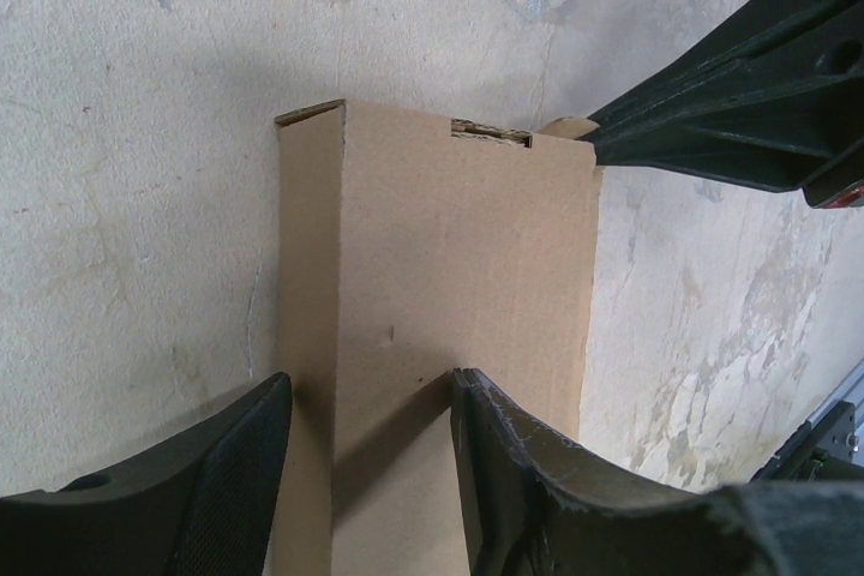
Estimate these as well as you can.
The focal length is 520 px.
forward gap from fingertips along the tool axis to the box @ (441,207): 26 millimetres.
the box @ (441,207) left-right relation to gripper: Right.
